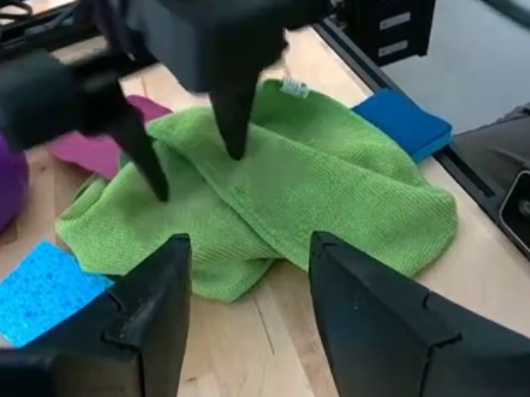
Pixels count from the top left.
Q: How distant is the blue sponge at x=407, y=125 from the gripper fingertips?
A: 25.7 centimetres
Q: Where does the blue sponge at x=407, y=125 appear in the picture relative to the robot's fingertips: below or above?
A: above
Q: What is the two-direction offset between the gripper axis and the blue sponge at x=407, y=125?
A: right: 12.9 centimetres; down: 2.5 centimetres
